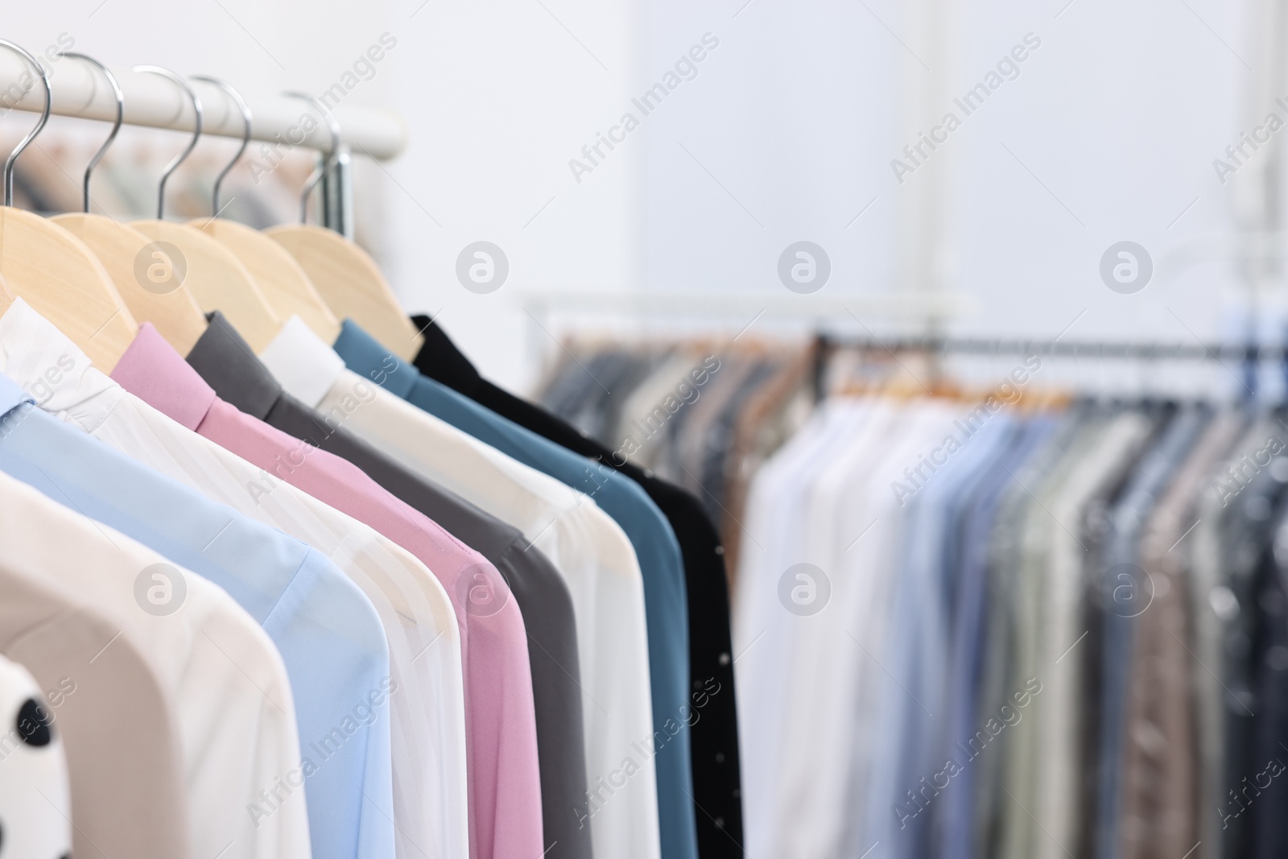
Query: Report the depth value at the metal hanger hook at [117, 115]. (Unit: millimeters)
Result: 1097
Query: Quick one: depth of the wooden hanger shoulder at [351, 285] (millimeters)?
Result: 1244
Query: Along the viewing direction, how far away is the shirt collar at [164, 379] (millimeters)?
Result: 1009
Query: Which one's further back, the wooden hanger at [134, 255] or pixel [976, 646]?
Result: pixel [976, 646]
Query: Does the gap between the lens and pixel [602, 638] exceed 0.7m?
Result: yes
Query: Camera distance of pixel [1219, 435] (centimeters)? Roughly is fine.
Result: 177
